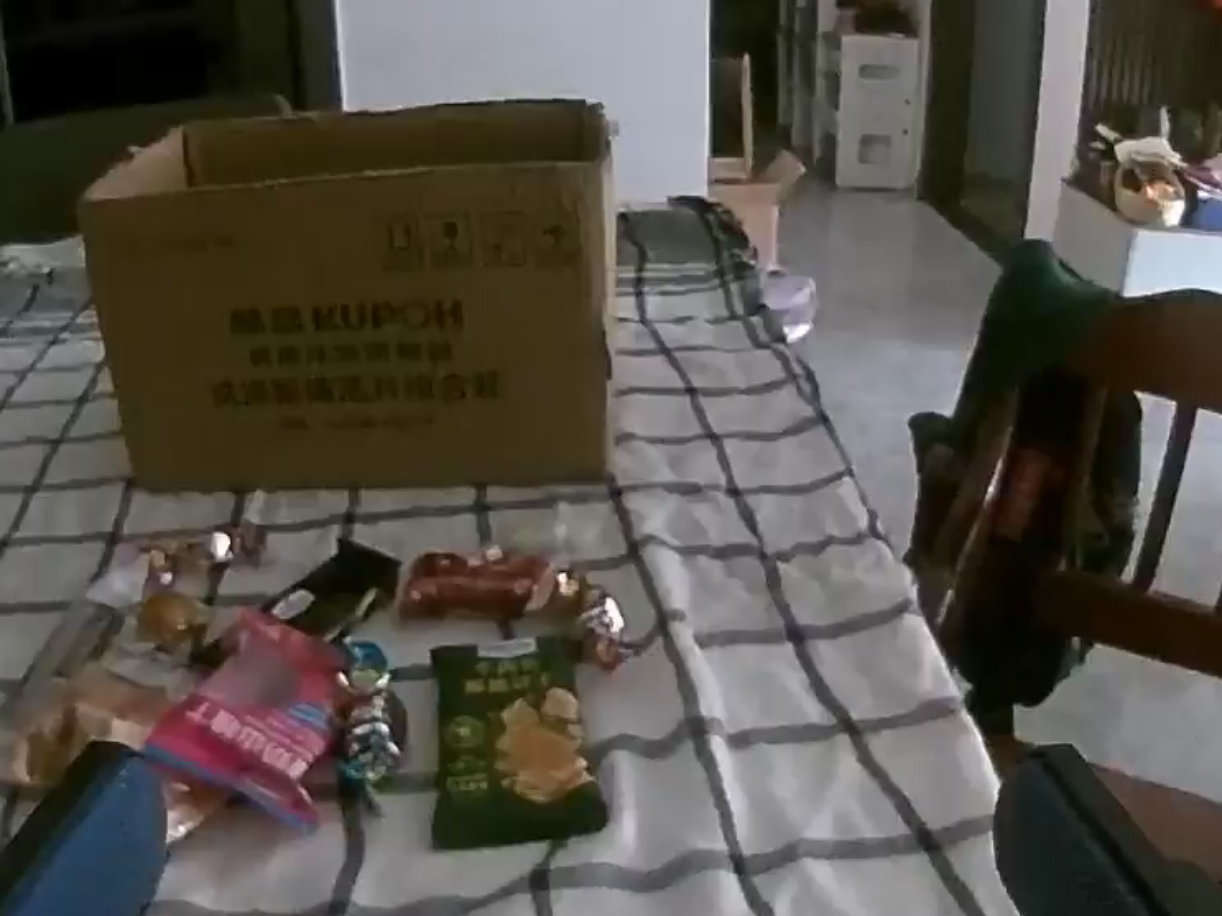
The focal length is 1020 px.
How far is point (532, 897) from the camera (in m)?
0.266
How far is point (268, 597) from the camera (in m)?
0.396
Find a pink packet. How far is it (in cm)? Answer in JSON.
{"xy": [259, 721], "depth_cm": 29.7}
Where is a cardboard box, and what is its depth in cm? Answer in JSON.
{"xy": [379, 298], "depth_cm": 41.6}
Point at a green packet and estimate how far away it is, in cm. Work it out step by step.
Pixel: (515, 780)
Edges: (439, 748), (584, 737)
Size in pixels = sqrt((584 - 439)**2 + (748 - 737)**2) = 145 px
True size ~ 4.6 cm
Distance = focal length * true size / size in pixels = 1020 * 4.6 / 145 = 32.4 cm
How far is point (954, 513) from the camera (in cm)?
50.6
